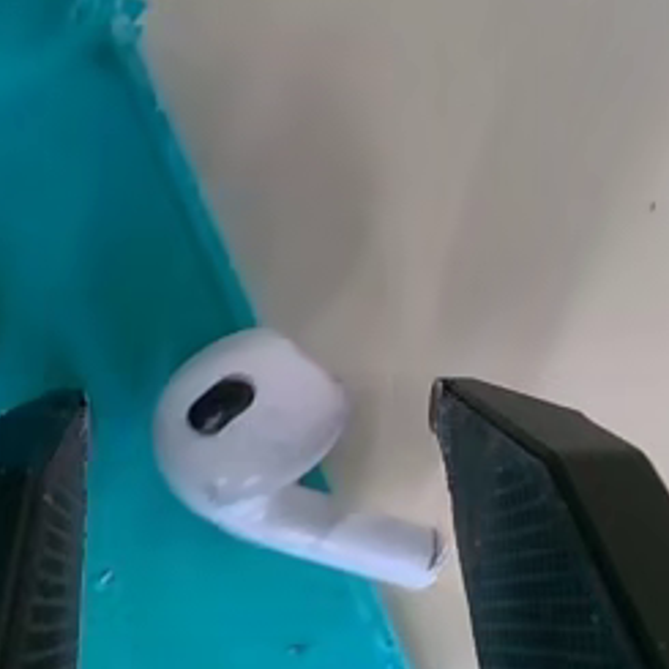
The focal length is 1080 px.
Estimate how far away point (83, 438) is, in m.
0.09
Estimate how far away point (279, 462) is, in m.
0.10
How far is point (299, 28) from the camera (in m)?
0.12
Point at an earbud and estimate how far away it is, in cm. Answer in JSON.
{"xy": [252, 413], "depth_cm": 10.1}
